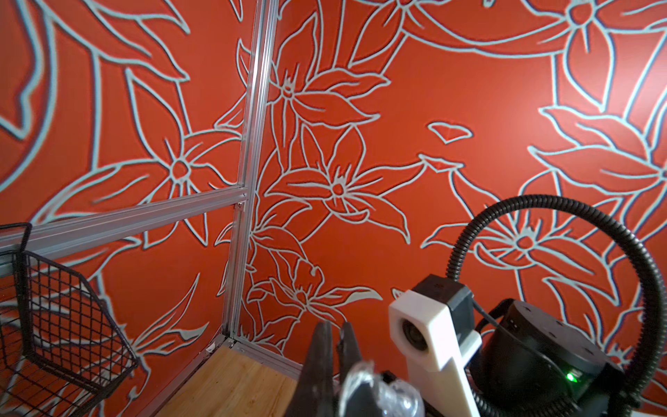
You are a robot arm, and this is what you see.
Prompt: Can you tell how far the surface at <140, 377> is from the camera? Answer in a sentence.
Response: The surface at <140, 377> has a depth from the camera of 455 mm.

Prompt: If you stretched a string from the surface at <155, 46> straight to the surface at <390, 93>, how long would it be? Answer in a sentence.
Response: The surface at <155, 46> and the surface at <390, 93> are 405 mm apart.

Prompt: Give me the depth of the surface at <390, 93>. Answer in a sentence.
Response: Looking through the camera, the surface at <390, 93> is about 491 mm away.

